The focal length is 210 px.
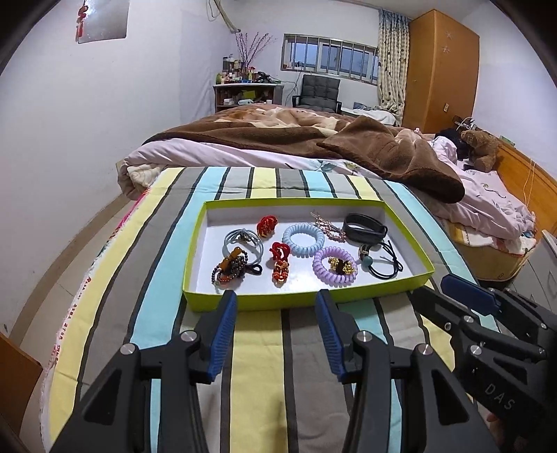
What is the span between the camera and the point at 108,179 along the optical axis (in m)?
1.01

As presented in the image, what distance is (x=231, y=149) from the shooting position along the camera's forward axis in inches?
23.37

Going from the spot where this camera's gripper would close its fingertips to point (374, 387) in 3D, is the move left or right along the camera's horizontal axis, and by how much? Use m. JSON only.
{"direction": "right", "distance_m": 0.031}

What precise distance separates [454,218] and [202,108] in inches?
90.21

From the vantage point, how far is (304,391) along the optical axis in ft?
0.47

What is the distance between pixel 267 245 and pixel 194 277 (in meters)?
0.10

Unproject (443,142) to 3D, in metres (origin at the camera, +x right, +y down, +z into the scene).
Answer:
(0.902, -0.521, 0.790)

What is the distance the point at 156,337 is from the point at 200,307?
0.05 meters

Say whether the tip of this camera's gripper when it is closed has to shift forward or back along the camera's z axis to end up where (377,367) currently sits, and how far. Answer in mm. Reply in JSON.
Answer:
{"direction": "back", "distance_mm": 73}

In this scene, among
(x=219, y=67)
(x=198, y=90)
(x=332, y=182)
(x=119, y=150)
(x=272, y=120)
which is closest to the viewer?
(x=332, y=182)

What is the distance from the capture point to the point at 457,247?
0.901 feet

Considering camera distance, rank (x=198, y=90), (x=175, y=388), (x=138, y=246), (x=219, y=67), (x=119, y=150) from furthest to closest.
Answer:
(x=219, y=67)
(x=198, y=90)
(x=119, y=150)
(x=138, y=246)
(x=175, y=388)

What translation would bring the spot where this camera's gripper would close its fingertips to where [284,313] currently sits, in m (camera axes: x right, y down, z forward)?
(0.009, 0.036, 0.068)

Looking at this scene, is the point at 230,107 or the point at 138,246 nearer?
the point at 138,246

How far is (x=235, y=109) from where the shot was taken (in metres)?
1.07

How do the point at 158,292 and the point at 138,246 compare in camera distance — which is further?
the point at 138,246

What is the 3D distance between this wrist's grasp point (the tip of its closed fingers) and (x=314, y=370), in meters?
0.09

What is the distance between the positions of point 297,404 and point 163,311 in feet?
0.50

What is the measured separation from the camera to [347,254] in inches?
9.81

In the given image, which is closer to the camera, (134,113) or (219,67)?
(134,113)

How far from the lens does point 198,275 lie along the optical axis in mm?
224

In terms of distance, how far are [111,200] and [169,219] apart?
48.25 inches

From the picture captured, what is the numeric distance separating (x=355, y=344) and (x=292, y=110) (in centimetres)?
133.0

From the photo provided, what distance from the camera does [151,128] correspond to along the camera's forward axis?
126.0 cm

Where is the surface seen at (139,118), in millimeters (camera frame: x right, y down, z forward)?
(-947, -845, 1096)

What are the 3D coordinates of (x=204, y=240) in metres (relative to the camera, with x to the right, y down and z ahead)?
(-0.091, 0.000, 0.266)

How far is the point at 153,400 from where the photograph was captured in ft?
0.39
